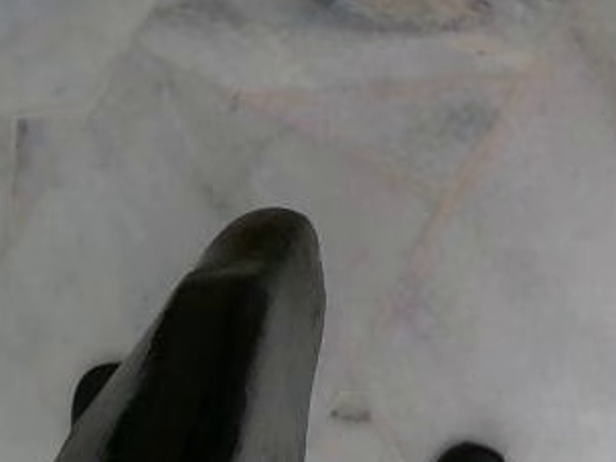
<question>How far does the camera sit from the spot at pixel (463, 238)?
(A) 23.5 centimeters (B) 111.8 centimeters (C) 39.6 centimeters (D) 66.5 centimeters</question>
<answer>(D)</answer>
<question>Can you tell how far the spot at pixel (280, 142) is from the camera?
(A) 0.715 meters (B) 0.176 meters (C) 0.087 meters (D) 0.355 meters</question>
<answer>(A)</answer>
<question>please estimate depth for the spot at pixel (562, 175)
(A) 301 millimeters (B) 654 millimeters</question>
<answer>(B)</answer>
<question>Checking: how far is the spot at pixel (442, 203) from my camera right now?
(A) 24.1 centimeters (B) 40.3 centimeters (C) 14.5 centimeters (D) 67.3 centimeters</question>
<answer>(D)</answer>
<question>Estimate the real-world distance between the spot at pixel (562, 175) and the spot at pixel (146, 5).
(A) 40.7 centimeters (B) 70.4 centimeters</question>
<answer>(A)</answer>
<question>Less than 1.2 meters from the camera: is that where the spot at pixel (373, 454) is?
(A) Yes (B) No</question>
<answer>(A)</answer>
